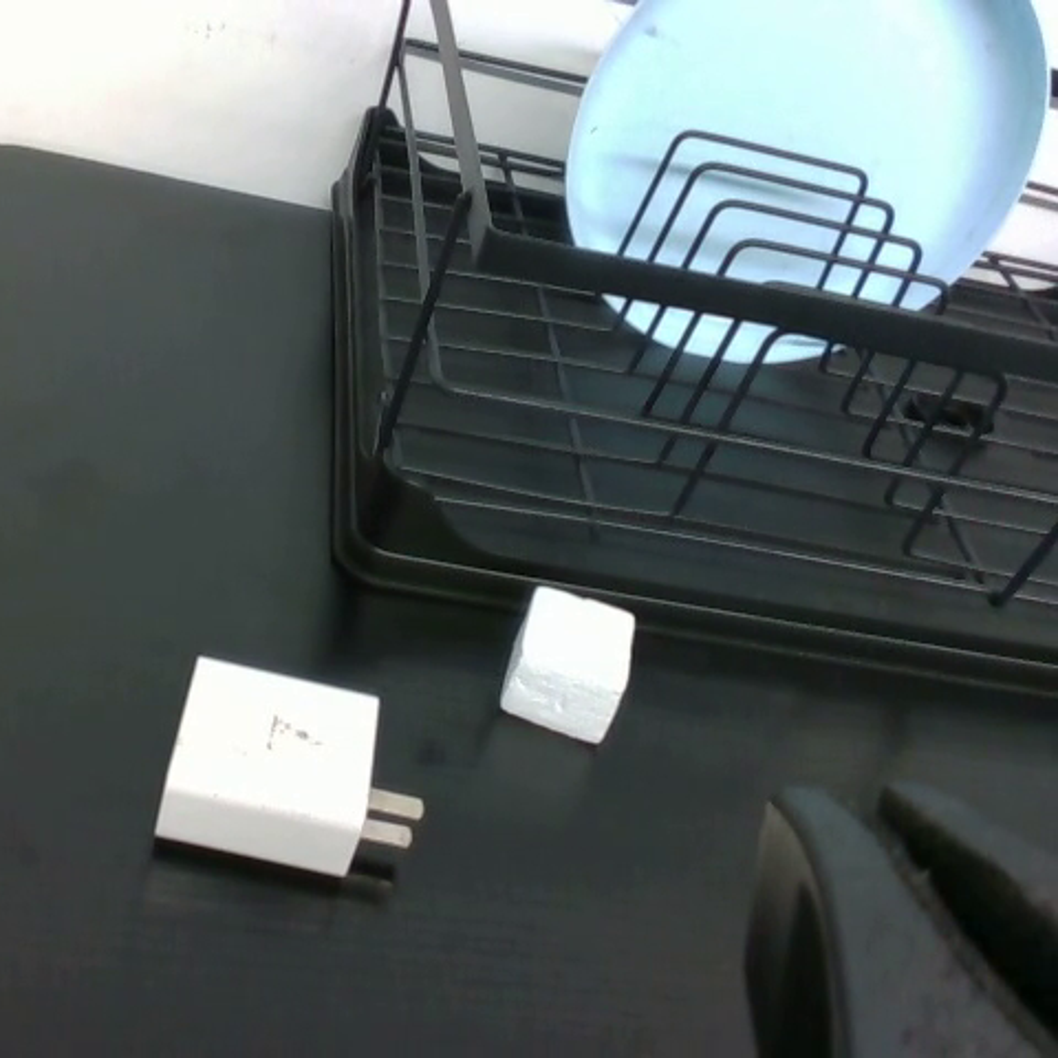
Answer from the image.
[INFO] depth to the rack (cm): 57.8
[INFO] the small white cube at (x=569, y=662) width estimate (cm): 3.9
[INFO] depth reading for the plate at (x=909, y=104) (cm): 62.5
